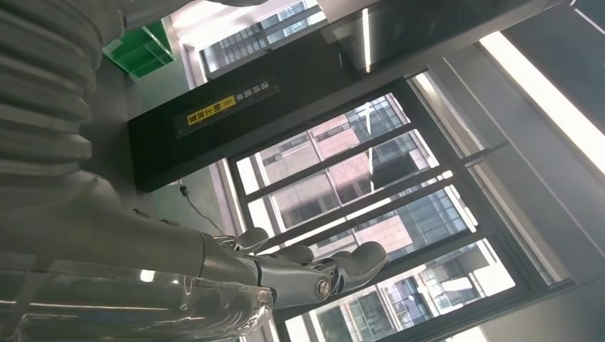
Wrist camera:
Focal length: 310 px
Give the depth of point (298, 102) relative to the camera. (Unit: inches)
Approximately 17.2 inches
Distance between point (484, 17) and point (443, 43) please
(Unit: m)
Approximately 0.056 meters
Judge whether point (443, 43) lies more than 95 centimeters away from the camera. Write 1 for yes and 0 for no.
0
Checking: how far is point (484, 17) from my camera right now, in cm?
Approximately 38.5 centimeters
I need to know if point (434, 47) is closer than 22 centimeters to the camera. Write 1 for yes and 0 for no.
0
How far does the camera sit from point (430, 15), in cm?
Approximately 40.5 centimeters
